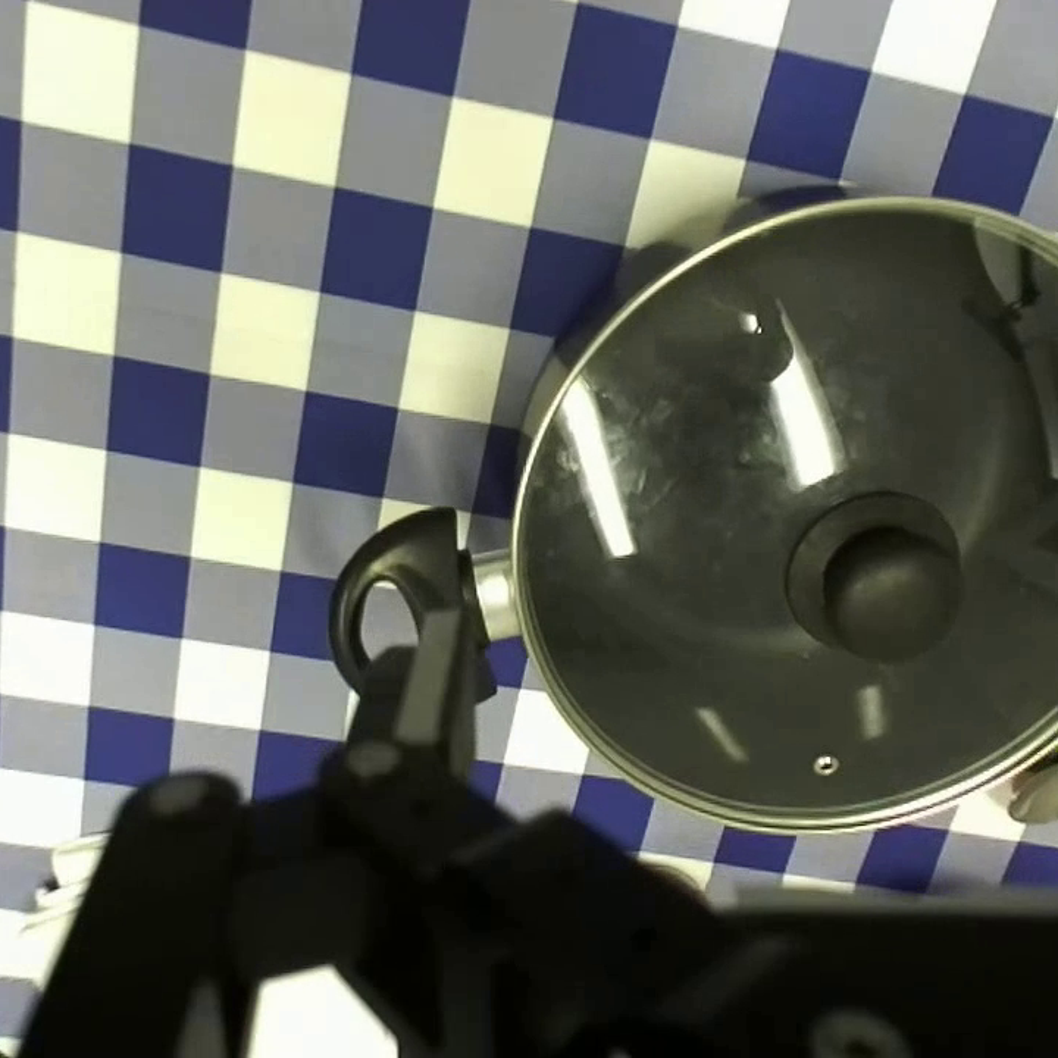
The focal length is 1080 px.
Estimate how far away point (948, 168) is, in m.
0.453
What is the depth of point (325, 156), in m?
0.434
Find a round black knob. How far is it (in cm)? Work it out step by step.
Position in the image: (891, 575)
Edges: (823, 594), (960, 594)
Size in the image = 960 - 823 = 137 px
Physical size ≈ 4.4 cm
Distance from the camera = focal length × physical size / size in the image = 1080 × 4.4 / 137 = 34.7 cm
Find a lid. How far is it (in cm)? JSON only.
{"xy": [858, 472], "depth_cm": 39.8}
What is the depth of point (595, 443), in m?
0.387
